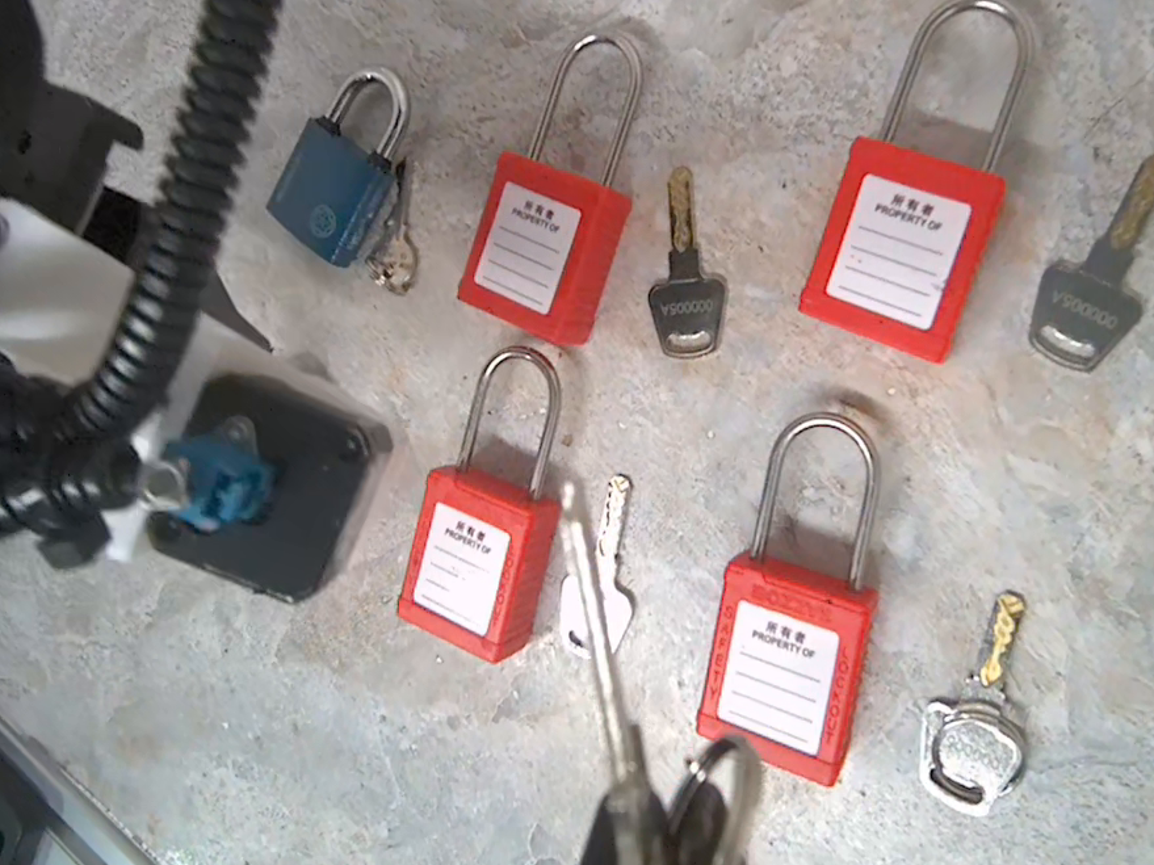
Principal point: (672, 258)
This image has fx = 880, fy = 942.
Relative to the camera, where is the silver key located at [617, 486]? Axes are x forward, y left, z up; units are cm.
(27.1, 0.6, -4.3)
